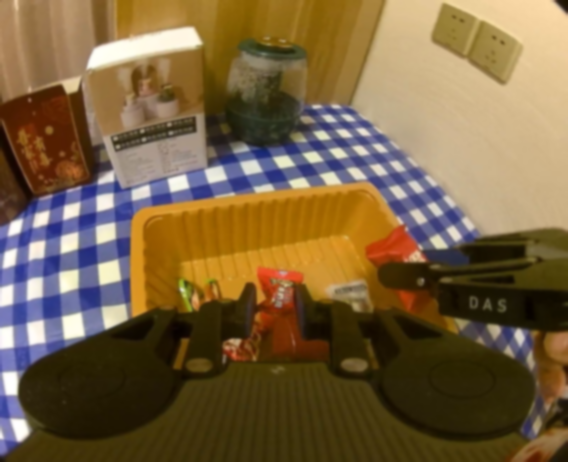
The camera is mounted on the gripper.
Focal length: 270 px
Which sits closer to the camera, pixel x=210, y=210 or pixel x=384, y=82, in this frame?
Pixel x=210, y=210.

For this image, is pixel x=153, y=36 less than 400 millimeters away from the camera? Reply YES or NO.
YES.

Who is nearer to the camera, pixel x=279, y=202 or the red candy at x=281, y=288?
The red candy at x=281, y=288.

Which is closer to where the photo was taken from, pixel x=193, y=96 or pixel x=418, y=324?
Pixel x=418, y=324.

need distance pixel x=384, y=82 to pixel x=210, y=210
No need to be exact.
Around 493 millimeters.

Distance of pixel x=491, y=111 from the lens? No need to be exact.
Around 308 millimeters.

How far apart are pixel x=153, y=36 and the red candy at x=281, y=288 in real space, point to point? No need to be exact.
Around 326 millimeters.

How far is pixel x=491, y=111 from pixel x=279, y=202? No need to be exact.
Around 402 millimeters.

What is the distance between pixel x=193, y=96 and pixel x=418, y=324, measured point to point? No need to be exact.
Around 311 millimeters.

